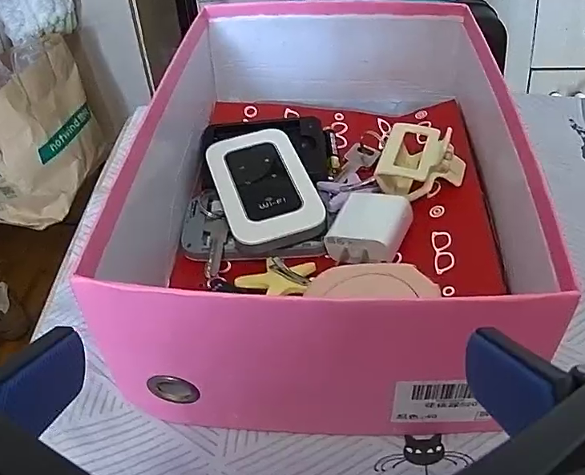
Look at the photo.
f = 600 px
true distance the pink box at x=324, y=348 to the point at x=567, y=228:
24.3 centimetres
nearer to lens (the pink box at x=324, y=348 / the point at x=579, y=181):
The pink box at x=324, y=348
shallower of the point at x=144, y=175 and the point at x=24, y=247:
The point at x=144, y=175
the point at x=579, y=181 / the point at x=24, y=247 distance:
132.9 centimetres
